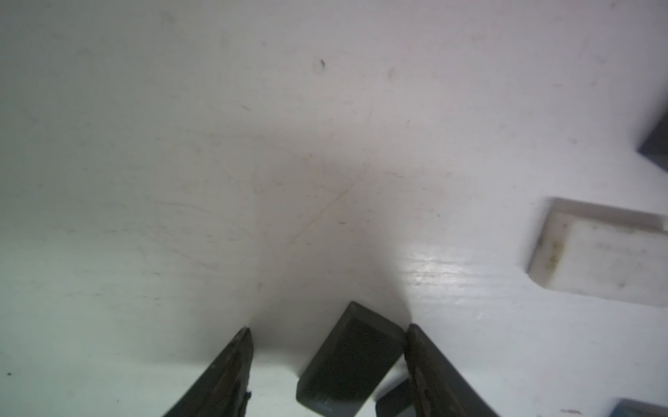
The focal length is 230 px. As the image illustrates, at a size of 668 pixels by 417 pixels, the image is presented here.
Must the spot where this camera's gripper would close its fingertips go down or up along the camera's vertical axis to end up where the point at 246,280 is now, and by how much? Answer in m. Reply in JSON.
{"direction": "up", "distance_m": 0.023}

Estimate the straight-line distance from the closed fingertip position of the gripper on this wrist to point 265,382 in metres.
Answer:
0.037

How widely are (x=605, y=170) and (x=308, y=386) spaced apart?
0.415ft

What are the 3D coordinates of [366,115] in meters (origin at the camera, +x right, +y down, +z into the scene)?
(0.011, -0.027, 0.074)

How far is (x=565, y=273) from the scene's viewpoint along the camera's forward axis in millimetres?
77

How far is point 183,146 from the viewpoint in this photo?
0.079m

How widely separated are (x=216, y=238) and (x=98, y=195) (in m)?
0.043

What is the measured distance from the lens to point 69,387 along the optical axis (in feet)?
0.341

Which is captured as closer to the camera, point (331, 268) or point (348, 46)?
point (348, 46)

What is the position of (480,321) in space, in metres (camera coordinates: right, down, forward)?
(0.060, 0.043, 0.093)

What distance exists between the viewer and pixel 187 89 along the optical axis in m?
0.074

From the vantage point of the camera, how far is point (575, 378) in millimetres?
98

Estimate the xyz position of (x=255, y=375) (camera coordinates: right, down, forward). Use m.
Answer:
(-0.033, 0.069, 0.102)

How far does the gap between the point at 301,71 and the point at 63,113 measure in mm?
79

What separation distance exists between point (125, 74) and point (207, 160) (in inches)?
1.34

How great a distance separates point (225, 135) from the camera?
78mm

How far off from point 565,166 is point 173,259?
141mm

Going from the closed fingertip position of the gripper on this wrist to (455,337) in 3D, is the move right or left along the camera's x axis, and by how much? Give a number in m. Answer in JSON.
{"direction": "right", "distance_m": 0.051}

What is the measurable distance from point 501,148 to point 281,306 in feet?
0.310

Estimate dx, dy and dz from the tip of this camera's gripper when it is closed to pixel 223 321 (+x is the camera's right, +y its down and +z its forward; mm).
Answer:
(-44, -6, 1)

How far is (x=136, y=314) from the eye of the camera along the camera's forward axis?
0.095m

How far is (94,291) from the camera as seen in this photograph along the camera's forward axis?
0.304 feet

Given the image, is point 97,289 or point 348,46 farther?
point 97,289

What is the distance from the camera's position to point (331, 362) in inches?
3.52
